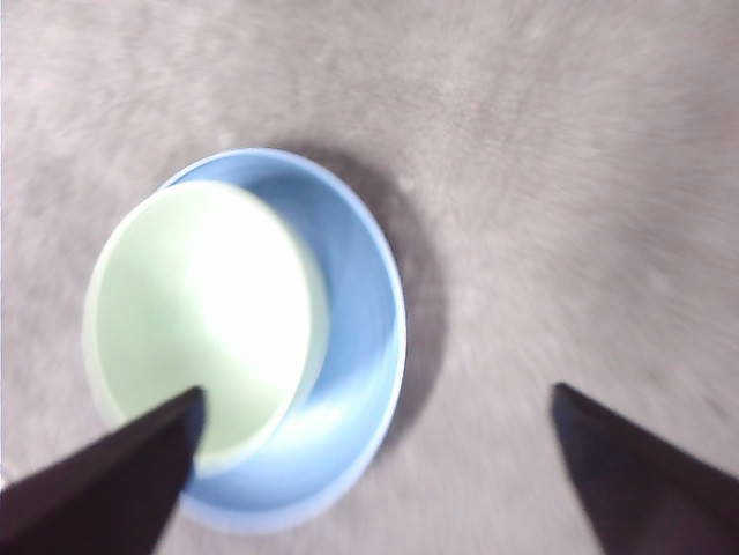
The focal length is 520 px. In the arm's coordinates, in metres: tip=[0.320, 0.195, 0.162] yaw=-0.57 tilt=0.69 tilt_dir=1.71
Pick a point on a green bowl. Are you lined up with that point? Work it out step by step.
Green bowl: at (206, 291)
Going straight down, the gripper lands at: (514, 377)
Offset right in the picture ~ -0.167 m
Offset up in the picture ~ 0.044 m
Picture right, in the arm's axes = (cos(yaw), sin(yaw)) = (cos(-0.57), sin(-0.57)) = (0.842, -0.540)
Picture up, in the arm's axes = (-sin(yaw), cos(yaw)) = (0.540, 0.842)
Move = offset right * picture right + offset up * picture up = -0.167 * (0.842, -0.540) + 0.044 * (0.540, 0.842) = (-0.117, 0.127) m
Target = tip + move = (0.320, 0.195) + (-0.117, 0.127) = (0.203, 0.322) m
Length of the move = sqrt((-0.117)**2 + 0.127**2) = 0.173 m
Lined up (within 0.02 m)? 0.173 >= 0.02, so no
